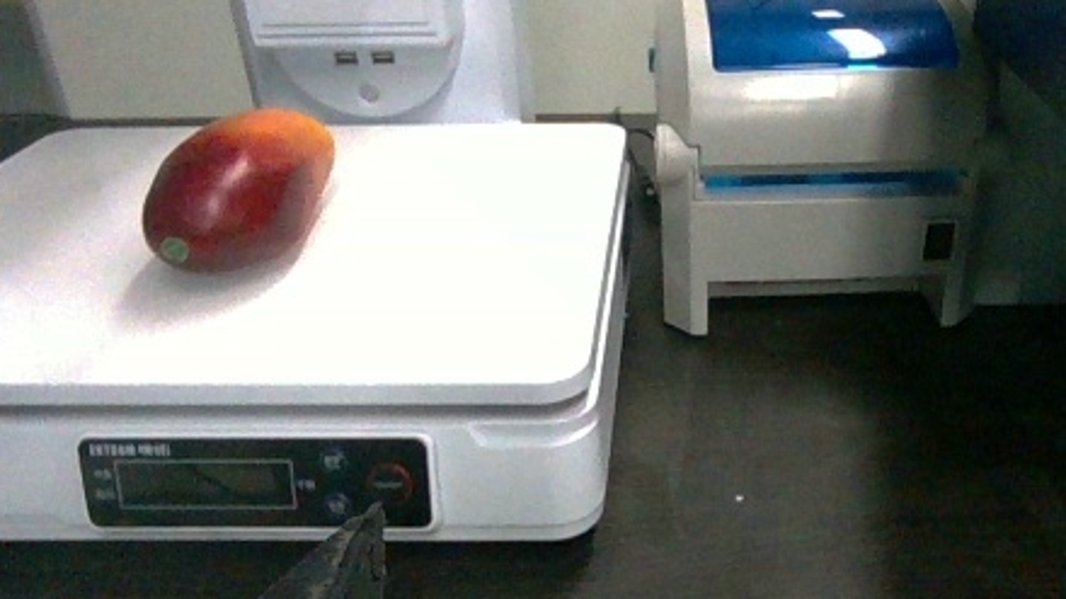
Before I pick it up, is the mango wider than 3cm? Yes
